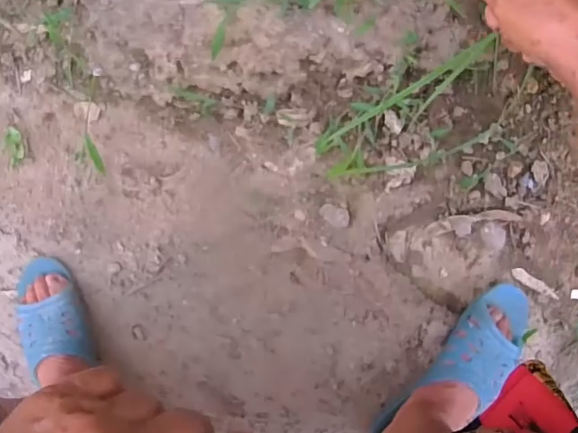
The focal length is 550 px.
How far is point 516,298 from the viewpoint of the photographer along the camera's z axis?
584 millimetres

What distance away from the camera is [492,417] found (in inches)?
14.66

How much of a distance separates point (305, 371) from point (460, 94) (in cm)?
34.8

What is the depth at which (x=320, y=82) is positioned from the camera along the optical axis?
527 mm

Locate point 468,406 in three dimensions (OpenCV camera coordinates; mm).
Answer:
(192, 204, 540)

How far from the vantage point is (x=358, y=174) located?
1.866ft

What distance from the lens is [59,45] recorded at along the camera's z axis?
0.532m

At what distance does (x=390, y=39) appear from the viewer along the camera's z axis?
1.604ft

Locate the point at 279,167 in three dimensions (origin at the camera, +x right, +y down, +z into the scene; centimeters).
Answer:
(-1.0, -5.1, 57.5)

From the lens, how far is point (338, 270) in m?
0.595

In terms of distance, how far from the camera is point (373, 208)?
582mm

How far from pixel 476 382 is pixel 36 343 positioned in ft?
1.596

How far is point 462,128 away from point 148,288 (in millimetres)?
387

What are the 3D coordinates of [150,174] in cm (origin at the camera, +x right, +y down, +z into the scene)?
(-15.3, -4.5, 59.4)

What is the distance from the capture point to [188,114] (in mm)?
568

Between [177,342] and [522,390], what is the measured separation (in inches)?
15.53
